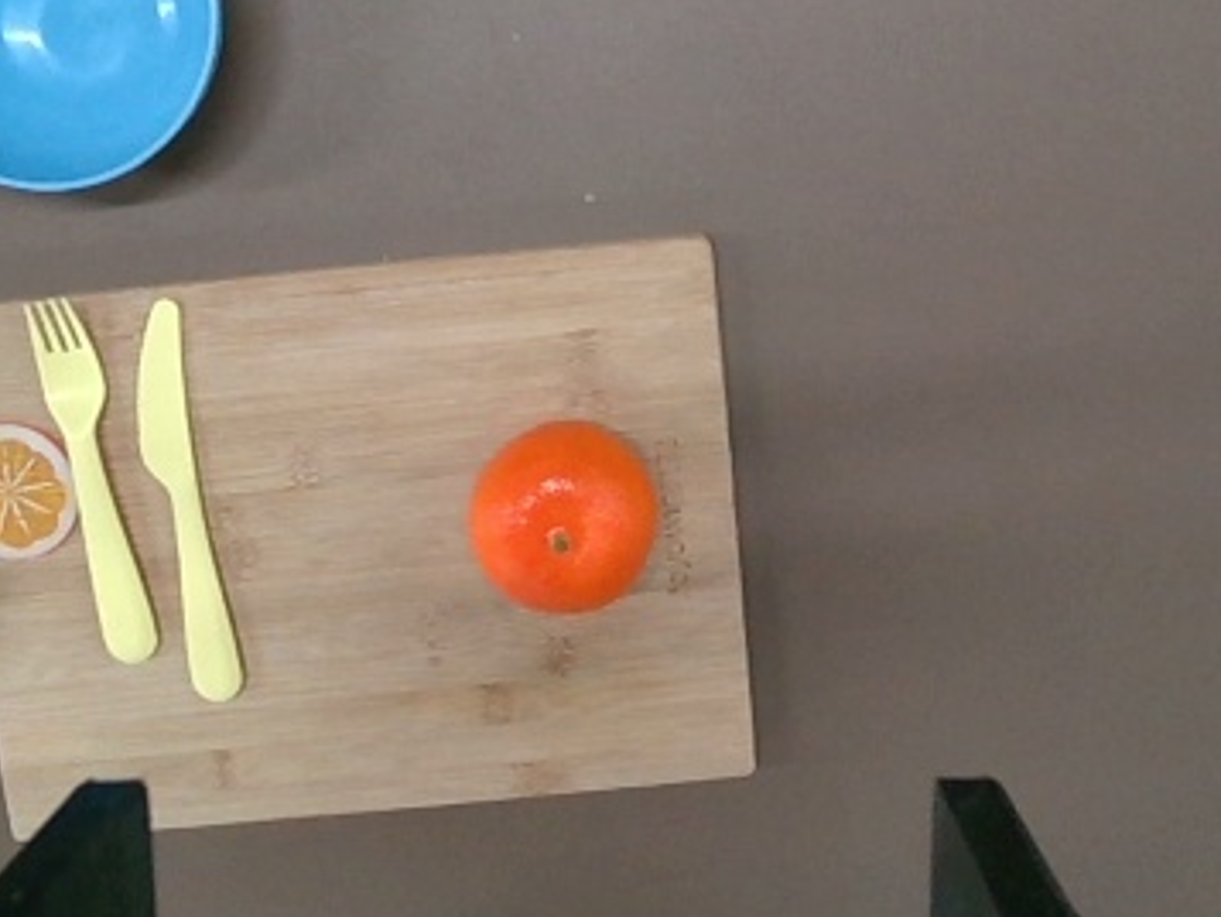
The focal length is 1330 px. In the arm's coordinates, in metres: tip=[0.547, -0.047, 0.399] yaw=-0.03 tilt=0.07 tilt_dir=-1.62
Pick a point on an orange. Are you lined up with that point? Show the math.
Orange: at (562, 514)
Spot straight below the gripper: (606, 308)
Offset right in the image ≈ -0.017 m
Offset up in the image ≈ -0.068 m
Image right, in the arm's axes = (cos(yaw), sin(yaw)) = (cos(-0.03), sin(-0.03)) = (1.000, -0.030)
Image up, in the arm's axes = (-sin(yaw), cos(yaw)) = (0.030, 1.000)
Move = offset right × image right + offset up × image up = -0.017 × (1.000, -0.030) + (-0.068) × (0.030, 1.000) = (-0.019, -0.067) m
Target = tip + move = (0.547, -0.047) + (-0.019, -0.067) = (0.528, -0.114) m
Length of the move = √((-0.019)² + (-0.067)²) = 0.070 m
Lined up (within 0.02 m)? 0.070 ≥ 0.02, so no
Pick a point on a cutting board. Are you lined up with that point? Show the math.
Cutting board: at (357, 395)
Spot straight below the gripper: (606, 308)
Offset right in the image ≈ -0.106 m
Offset up in the image ≈ -0.034 m
Image right, in the arm's axes = (cos(yaw), sin(yaw)) = (cos(-0.03), sin(-0.03)) = (1.000, -0.030)
Image up, in the arm's axes = (-sin(yaw), cos(yaw)) = (0.030, 1.000)
Move = offset right × image right + offset up × image up = -0.106 × (1.000, -0.030) + (-0.034) × (0.030, 1.000) = (-0.107, -0.031) m
Target = tip + move = (0.547, -0.047) + (-0.107, -0.031) = (0.440, -0.078) m
Length of the move = √((-0.107)² + (-0.031)²) = 0.111 m
Lined up (within 0.02 m)? 0.111 ≥ 0.02, so no
